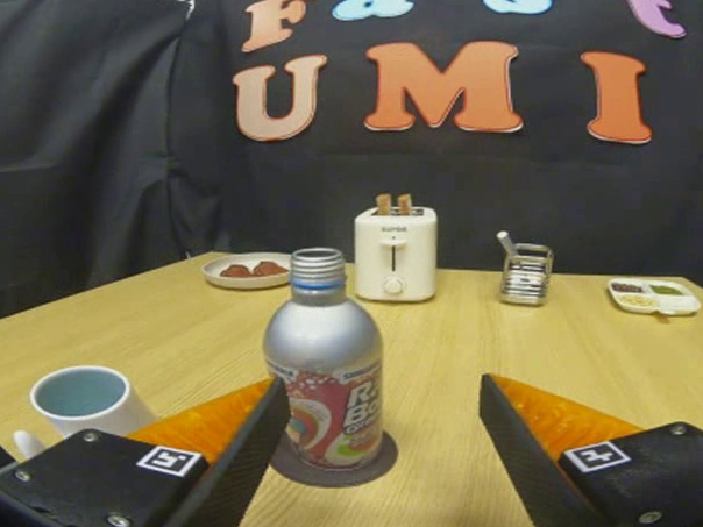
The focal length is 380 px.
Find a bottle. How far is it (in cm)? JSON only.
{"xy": [322, 340], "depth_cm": 19.3}
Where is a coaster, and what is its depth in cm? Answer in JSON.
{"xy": [292, 468], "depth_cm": 22.6}
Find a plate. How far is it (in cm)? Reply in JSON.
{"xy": [265, 282], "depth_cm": 70.5}
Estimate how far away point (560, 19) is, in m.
0.685
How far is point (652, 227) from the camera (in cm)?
71.0
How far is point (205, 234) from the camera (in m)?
1.136
